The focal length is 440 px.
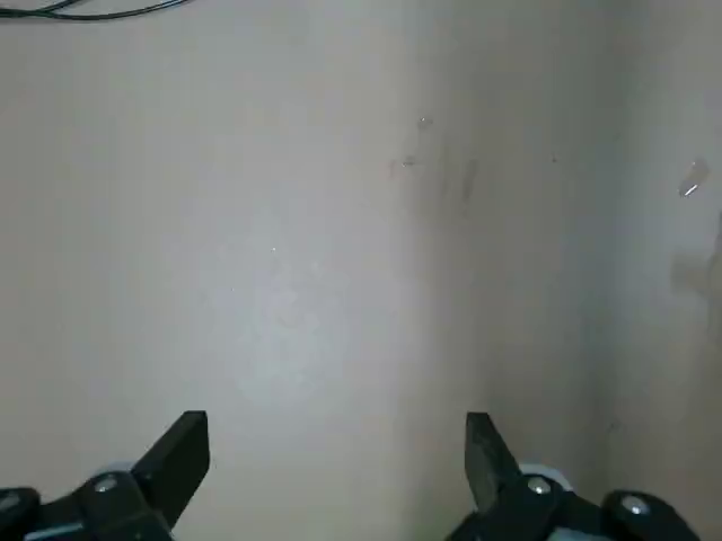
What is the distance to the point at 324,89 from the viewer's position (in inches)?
22.18

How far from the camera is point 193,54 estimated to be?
21.95 inches

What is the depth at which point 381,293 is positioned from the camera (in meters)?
0.61

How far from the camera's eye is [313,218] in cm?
59.2

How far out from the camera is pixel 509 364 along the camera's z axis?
0.62m

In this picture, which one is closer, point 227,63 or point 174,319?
point 227,63

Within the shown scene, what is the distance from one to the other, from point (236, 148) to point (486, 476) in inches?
21.73

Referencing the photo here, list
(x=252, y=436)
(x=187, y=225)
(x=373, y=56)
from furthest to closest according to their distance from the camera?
(x=252, y=436), (x=187, y=225), (x=373, y=56)

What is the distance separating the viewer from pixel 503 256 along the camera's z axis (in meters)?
0.60

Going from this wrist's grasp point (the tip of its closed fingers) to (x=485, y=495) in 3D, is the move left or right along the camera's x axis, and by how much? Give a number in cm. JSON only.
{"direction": "right", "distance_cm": 4.1}

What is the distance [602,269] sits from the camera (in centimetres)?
60.0

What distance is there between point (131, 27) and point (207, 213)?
250mm

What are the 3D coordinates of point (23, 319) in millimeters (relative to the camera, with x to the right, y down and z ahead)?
(-485, 61, 619)

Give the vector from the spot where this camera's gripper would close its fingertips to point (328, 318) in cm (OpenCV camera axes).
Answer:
(-4.0, 0.8, 45.9)

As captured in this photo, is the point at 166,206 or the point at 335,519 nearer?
the point at 166,206

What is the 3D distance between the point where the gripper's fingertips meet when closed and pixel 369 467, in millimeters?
550

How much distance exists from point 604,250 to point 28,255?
79.5 cm

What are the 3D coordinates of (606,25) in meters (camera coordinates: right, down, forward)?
(0.307, -0.318, 0.547)

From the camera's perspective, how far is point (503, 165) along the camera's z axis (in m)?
0.58

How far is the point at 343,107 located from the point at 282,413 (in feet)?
1.43

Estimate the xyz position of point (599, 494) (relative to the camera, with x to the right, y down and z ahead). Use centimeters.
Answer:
(35.8, 33.0, 65.7)

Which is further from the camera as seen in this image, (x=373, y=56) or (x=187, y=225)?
(x=187, y=225)

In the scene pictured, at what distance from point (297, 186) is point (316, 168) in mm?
35

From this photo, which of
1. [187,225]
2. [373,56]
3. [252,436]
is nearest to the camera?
[373,56]

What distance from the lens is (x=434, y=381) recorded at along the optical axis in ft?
2.06

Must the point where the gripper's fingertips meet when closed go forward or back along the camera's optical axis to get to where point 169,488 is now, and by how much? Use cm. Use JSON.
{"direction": "back", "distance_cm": 4.2}

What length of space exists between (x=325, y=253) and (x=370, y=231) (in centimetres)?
6.8
